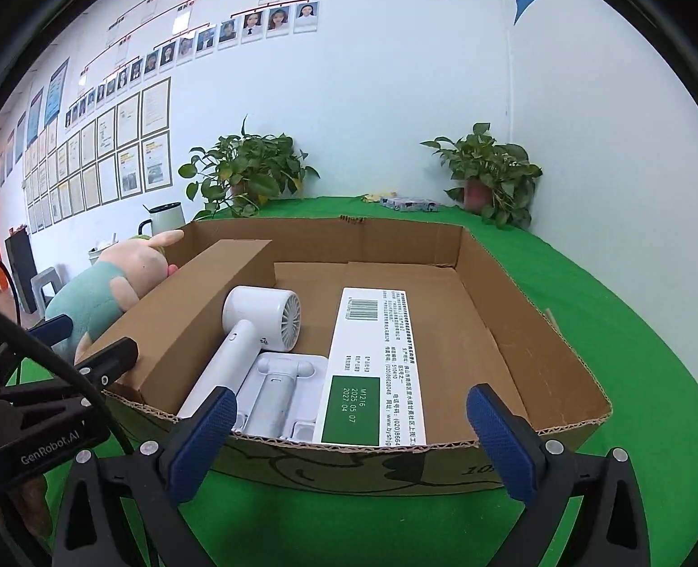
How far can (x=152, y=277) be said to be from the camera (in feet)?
0.761

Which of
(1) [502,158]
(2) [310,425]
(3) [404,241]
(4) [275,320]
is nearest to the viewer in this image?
(2) [310,425]

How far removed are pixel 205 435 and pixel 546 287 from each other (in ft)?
1.870

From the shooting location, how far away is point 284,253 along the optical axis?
463 mm

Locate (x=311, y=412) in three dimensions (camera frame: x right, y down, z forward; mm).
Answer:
(-27, 89, 177)

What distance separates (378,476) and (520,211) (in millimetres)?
1055

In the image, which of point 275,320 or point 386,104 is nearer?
point 275,320

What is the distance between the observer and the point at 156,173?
1270mm

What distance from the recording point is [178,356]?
0.542ft

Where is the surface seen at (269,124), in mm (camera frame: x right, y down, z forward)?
(-368, -756, 1113)

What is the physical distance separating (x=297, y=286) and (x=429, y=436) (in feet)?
0.896

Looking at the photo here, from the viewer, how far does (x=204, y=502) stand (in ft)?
0.395

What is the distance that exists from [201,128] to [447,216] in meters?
1.278

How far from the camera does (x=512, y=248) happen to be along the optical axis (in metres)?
0.658

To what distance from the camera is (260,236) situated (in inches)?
17.64

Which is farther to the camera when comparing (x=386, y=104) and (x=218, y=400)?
(x=386, y=104)

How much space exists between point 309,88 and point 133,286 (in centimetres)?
120.7

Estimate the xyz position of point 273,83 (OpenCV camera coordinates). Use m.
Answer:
(-0.352, -0.948, 1.019)

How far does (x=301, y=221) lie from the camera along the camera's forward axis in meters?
0.438

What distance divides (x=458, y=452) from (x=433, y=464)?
0.051 ft

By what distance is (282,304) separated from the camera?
0.239 m

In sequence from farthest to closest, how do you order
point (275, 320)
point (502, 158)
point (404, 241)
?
point (502, 158), point (404, 241), point (275, 320)

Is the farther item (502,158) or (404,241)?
(502,158)
